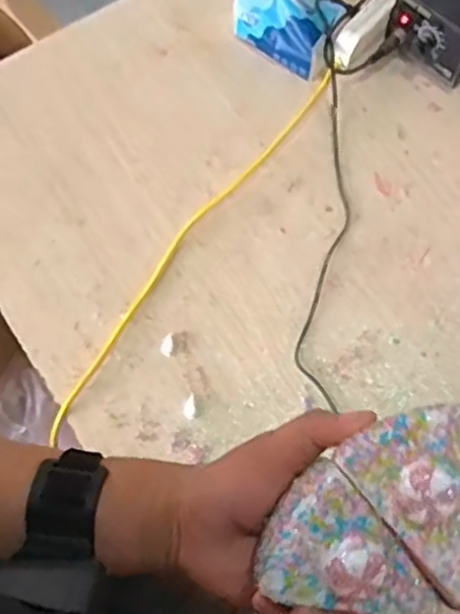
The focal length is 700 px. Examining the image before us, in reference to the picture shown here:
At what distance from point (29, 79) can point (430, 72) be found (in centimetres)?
50.7

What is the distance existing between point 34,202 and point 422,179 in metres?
0.460

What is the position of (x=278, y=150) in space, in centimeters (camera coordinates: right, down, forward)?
(6.1, -18.8, 89.3)

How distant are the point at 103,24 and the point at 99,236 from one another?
1.004 feet

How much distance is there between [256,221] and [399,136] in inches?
8.24

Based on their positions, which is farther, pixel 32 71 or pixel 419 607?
pixel 32 71

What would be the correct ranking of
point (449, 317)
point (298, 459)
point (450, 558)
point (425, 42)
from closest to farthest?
point (450, 558) < point (298, 459) < point (449, 317) < point (425, 42)

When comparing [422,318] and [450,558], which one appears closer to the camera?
[450,558]

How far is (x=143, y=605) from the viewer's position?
362 mm

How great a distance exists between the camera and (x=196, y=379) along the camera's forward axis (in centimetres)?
80.1

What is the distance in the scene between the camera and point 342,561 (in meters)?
0.293

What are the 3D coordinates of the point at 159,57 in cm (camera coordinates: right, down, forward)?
(-8.7, -30.9, 94.9)

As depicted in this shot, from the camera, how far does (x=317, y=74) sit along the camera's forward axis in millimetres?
908

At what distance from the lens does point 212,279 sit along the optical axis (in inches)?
33.52

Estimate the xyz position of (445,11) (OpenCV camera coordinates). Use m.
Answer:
(0.258, -0.347, 0.875)

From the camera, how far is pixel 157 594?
379 millimetres

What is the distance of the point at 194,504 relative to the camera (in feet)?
1.163

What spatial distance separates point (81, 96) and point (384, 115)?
0.376 m

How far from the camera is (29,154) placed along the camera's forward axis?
887 mm

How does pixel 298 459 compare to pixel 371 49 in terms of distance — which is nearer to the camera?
pixel 298 459

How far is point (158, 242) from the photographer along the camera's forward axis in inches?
33.67

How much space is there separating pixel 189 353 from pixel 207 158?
0.818ft

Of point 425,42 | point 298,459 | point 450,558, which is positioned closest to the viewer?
point 450,558
